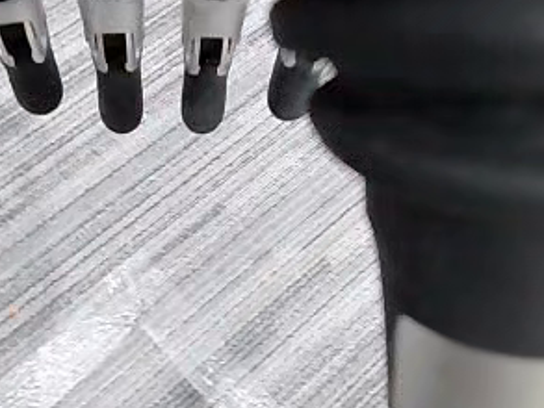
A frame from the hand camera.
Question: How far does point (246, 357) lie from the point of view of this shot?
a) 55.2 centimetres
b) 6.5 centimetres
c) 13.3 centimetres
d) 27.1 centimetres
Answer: a) 55.2 centimetres

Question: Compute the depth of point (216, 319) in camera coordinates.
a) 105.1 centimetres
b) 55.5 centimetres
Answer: b) 55.5 centimetres

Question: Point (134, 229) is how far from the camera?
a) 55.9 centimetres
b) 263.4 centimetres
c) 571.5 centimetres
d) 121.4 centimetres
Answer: a) 55.9 centimetres

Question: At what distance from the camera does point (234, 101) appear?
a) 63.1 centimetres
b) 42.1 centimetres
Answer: a) 63.1 centimetres

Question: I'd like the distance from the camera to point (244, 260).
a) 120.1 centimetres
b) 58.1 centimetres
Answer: b) 58.1 centimetres

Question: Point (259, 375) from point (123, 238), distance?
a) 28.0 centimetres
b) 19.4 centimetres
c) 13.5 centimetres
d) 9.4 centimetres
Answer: b) 19.4 centimetres

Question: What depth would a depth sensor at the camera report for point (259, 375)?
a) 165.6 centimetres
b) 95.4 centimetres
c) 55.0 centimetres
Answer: c) 55.0 centimetres

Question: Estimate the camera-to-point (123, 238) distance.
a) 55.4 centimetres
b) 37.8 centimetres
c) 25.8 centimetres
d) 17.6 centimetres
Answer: a) 55.4 centimetres

